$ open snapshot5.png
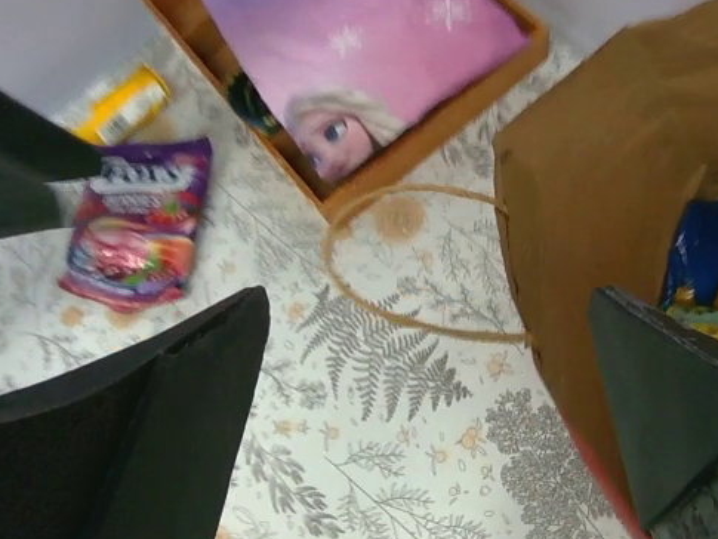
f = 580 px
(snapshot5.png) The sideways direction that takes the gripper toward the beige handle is right.
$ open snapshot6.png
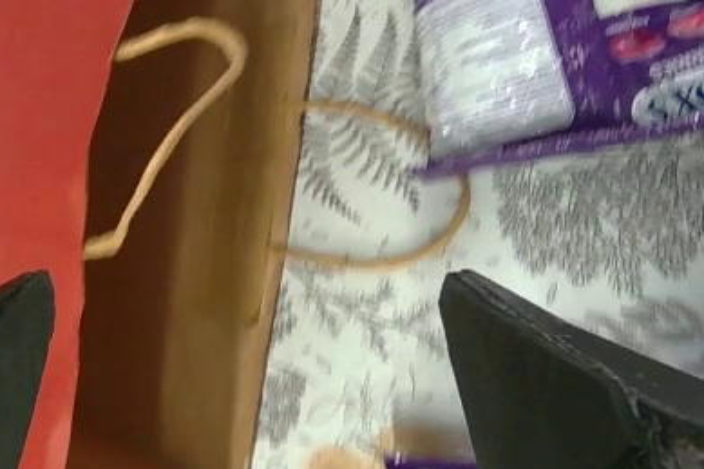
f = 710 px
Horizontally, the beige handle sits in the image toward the left.
